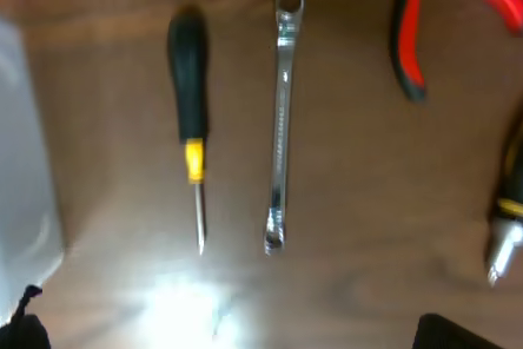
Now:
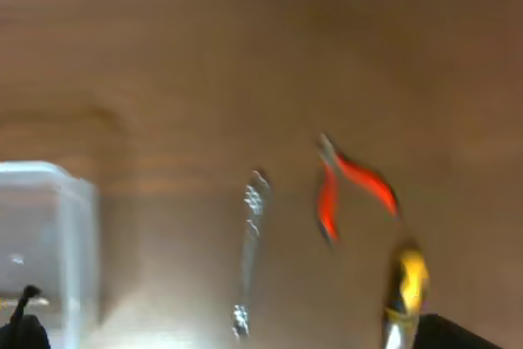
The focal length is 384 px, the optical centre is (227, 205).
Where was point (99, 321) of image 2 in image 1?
[64, 243]
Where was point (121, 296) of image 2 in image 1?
[91, 208]
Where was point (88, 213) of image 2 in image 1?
[18, 81]
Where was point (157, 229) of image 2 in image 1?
[130, 97]
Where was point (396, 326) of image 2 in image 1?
[510, 222]
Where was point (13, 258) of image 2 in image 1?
out of view
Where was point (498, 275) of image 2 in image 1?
out of view
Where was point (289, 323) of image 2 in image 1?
[345, 230]
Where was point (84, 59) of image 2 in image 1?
out of view
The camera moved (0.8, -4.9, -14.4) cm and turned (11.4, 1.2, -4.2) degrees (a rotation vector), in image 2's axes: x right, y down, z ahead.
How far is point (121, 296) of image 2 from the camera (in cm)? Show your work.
Same point in image 1: (91, 208)
Lens distortion: small
With the camera's turn undone = (91, 208) rotated by (-11.4, -1.2, 4.2) degrees = (76, 275)
Shift in x = 76 − 121 = -45 px
Pixels from centre = 76 − 227 = -151 px
Depth = (focal length × move right − pixels from centre × move ahead) ÷ shift = (384 × 0.8 − (-151) × (-14.4)) ÷ (-45) = (307.2 − 2174.4) ÷ (-45) = -1867.2 ÷ (-45) = 41.5 cm
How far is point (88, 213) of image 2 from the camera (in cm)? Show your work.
Same point in image 1: (18, 81)
Lens distortion: small
With the camera's turn undone = (18, 81) rotated by (-11.4, -1.2, 4.2) degrees = (24, 146)
Shift in y = 146 − 213 = -67 px
Pixels from centre = 146 − 205 = -59 px
Depth = (focal length × move down − pixels from centre × move ahead) ÷ shift = (384 × (-4.9) − (-59) × (-14.4)) ÷ (-67) = (-1881.6 − 849.6) ÷ (-67) = -2731.2 ÷ (-67) = 40.8 cm
